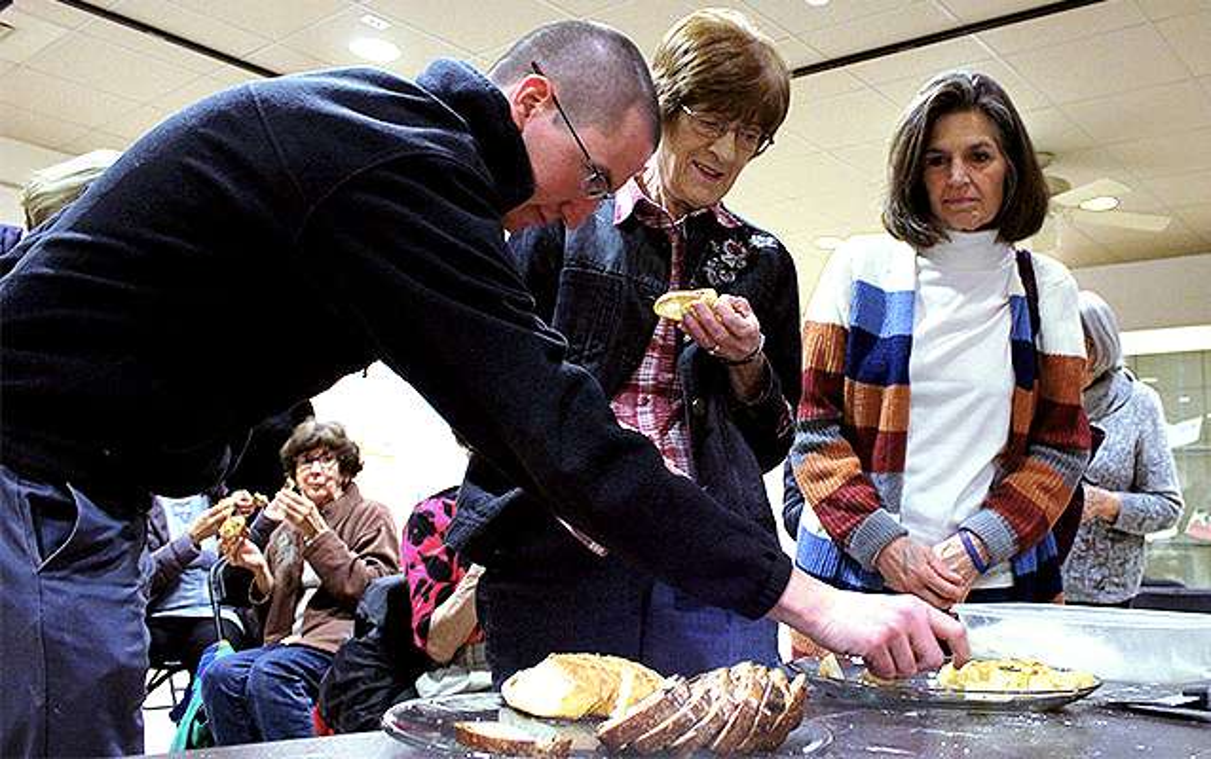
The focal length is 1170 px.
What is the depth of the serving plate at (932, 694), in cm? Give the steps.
Endpoints: (791, 666), (1100, 686)
True size: about 26.6 cm
Size in pixels = sqrt((1100 - 791)^2 + (686 - 666)^2) = 310 px
Distance from the camera = focal length * true size / size in pixels = 1170 * 26.6 / 310 = 100.4 cm
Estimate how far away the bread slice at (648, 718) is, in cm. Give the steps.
Endpoints: (603, 744), (688, 685)
True size: about 6.6 cm
Size in pixels = sqrt((688 - 603)^2 + (744 - 685)^2) = 103 px
Distance from the camera = focal length * true size / size in pixels = 1170 * 6.6 / 103 = 75.0 cm
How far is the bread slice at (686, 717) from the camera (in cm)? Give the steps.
Endpoints: (642, 753), (726, 669)
True size: about 7.6 cm
Size in pixels = sqrt((726 - 642)^2 + (753 - 669)^2) = 119 px
Distance from the camera = focal length * true size / size in pixels = 1170 * 7.6 / 119 = 74.7 cm
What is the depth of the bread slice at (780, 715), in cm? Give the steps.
Endpoints: (784, 670), (764, 752)
True size: about 5.8 cm
Size in pixels = sqrt((784 - 764)^2 + (752 - 670)^2) = 84 px
Distance from the camera = focal length * true size / size in pixels = 1170 * 5.8 / 84 = 80.8 cm
